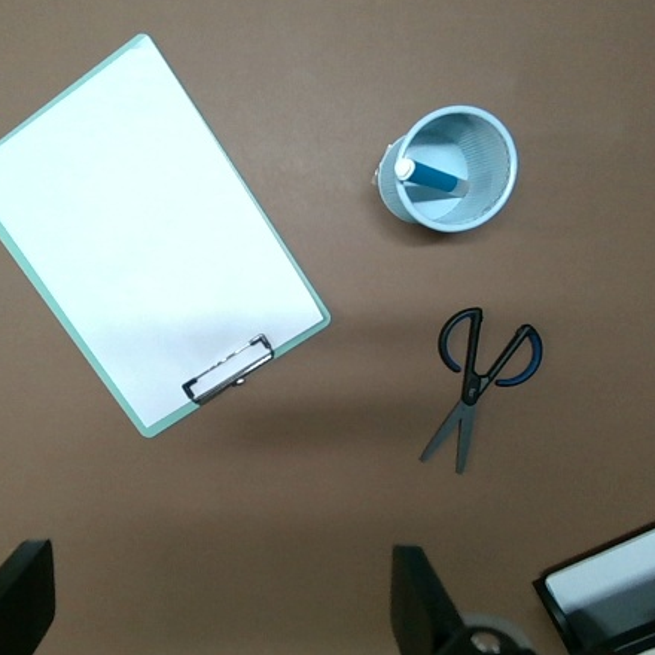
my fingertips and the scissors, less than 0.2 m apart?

No.

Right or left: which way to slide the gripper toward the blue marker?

Right.

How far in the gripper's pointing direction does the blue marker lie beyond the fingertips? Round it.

0.26 m.

